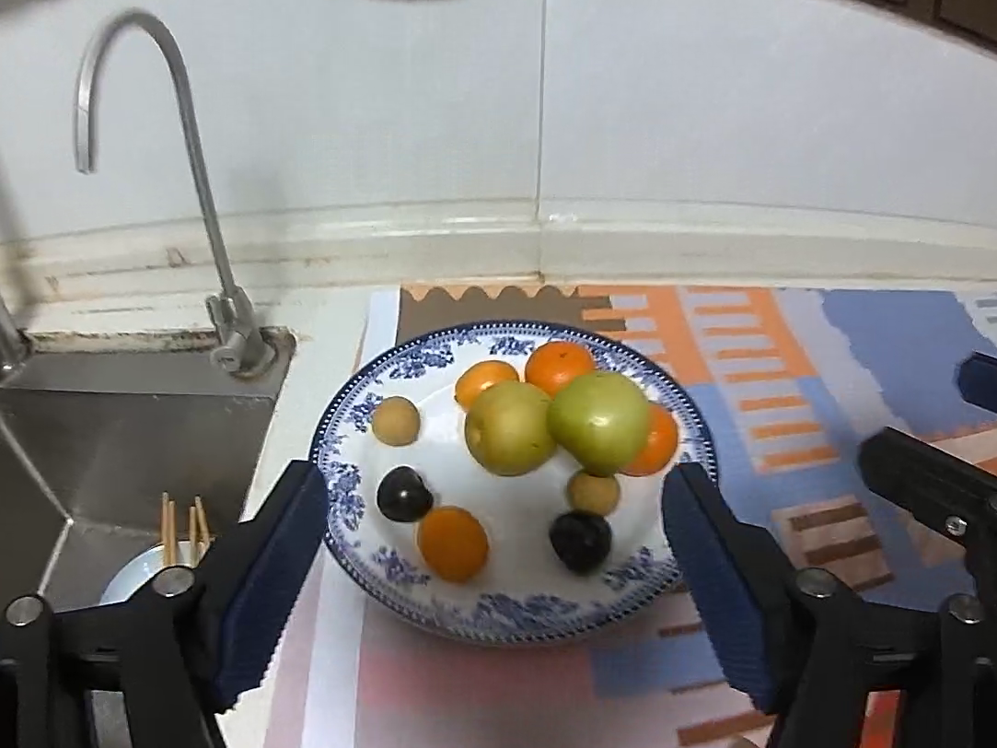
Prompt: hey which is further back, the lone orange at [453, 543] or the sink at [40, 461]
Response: The sink

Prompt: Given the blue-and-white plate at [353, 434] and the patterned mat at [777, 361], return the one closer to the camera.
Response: The blue-and-white plate

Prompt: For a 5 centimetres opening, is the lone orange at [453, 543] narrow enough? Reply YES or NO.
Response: YES

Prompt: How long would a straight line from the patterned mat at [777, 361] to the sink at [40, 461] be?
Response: 25.5 inches

